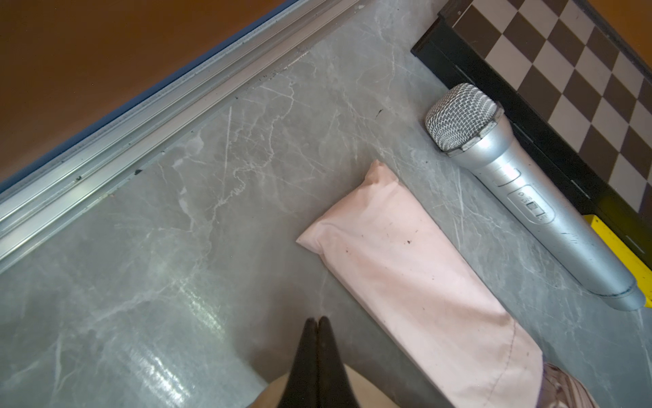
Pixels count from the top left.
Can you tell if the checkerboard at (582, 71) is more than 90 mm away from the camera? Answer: yes
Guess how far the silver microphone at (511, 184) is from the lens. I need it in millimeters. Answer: approx. 177 mm
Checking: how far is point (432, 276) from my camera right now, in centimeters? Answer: approx. 16.4 cm
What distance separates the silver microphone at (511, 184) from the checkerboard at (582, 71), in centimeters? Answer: approx. 13.9 cm
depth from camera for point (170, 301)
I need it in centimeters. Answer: approx. 14.2 cm
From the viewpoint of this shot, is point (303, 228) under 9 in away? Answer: yes
